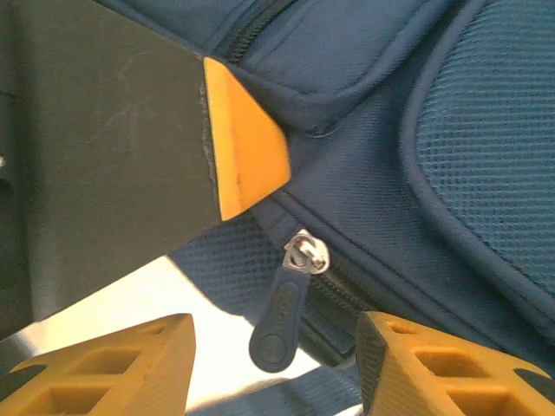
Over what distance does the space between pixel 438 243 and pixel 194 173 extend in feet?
0.252

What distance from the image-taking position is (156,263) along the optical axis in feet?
0.747

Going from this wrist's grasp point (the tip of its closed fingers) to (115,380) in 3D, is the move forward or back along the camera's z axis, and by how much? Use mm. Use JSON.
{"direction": "back", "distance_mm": 34}

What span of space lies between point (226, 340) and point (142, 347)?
0.143m

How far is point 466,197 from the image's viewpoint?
0.312 feet

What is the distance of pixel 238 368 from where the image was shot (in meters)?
0.200

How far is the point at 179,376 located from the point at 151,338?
15 mm

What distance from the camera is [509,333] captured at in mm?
100

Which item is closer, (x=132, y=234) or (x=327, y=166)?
(x=132, y=234)

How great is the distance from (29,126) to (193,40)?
0.078 metres

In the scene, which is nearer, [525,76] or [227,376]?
[525,76]

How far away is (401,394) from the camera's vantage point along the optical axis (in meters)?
0.065

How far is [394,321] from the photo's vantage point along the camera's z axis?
84 mm

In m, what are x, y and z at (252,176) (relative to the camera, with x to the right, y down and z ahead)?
(-0.006, -0.007, 0.084)

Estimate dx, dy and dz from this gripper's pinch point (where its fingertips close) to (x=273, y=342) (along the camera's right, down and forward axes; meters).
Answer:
(-0.001, 0.006, 0.006)

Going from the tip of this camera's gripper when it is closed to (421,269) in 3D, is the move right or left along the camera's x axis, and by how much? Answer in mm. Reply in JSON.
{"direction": "right", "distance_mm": 45}

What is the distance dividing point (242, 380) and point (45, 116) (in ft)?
0.608

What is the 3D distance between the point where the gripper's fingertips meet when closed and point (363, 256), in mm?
36

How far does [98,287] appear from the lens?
0.191 ft

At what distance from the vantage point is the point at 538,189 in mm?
91

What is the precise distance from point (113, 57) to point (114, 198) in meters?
0.027

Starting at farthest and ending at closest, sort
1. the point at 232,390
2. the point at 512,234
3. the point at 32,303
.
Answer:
1. the point at 232,390
2. the point at 512,234
3. the point at 32,303

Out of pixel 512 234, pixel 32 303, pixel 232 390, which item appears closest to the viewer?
pixel 32 303

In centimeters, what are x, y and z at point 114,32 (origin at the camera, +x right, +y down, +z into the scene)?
(-3.0, -3.3, 6.4)

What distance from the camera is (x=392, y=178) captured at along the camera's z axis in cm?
10.5

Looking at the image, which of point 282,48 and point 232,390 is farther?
point 232,390

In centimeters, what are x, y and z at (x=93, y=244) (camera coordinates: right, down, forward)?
(-3.1, 0.7, 5.8)
